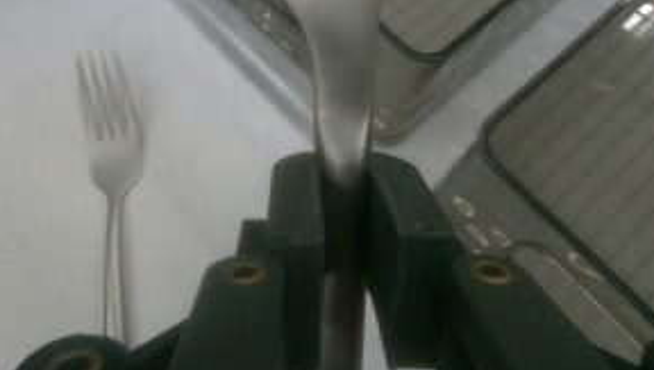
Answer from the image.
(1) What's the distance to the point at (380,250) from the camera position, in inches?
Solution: ~3.3 in
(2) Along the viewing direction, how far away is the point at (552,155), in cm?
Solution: ~23.0 cm
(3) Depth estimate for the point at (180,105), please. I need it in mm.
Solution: ~230 mm
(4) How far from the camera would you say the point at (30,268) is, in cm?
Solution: ~20.3 cm
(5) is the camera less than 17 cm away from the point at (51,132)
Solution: No
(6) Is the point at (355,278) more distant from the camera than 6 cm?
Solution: Yes
